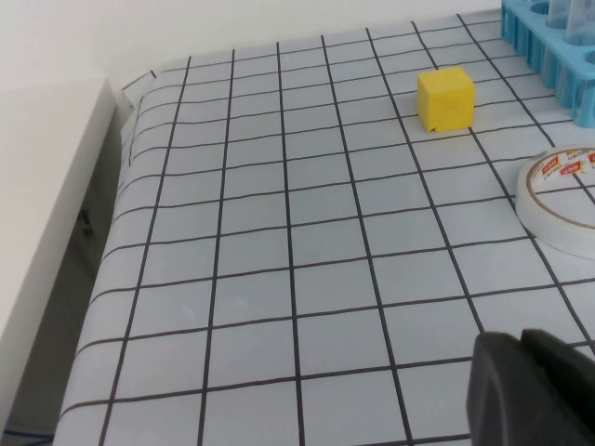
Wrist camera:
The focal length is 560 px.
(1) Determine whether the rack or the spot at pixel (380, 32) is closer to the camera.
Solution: The rack.
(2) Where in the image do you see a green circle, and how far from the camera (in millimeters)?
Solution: Not in frame.
